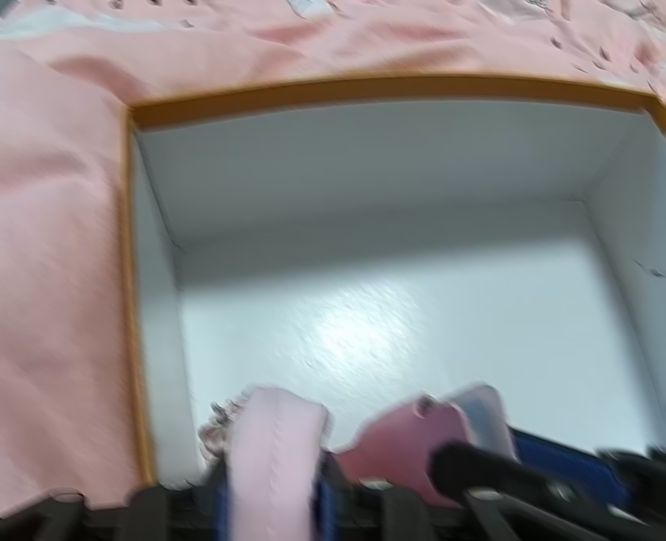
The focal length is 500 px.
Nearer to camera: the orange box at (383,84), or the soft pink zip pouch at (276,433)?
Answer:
the soft pink zip pouch
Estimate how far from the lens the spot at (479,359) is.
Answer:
281mm
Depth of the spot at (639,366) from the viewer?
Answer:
291mm
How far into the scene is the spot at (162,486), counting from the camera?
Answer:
93mm
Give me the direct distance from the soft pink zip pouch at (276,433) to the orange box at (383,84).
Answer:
165mm
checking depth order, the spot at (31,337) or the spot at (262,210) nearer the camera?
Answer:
the spot at (31,337)
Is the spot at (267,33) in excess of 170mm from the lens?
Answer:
yes
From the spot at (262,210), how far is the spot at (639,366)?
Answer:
266mm
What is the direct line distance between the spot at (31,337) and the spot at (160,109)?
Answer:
109mm
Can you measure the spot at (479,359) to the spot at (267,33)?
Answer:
317mm
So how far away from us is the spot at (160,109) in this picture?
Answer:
200mm
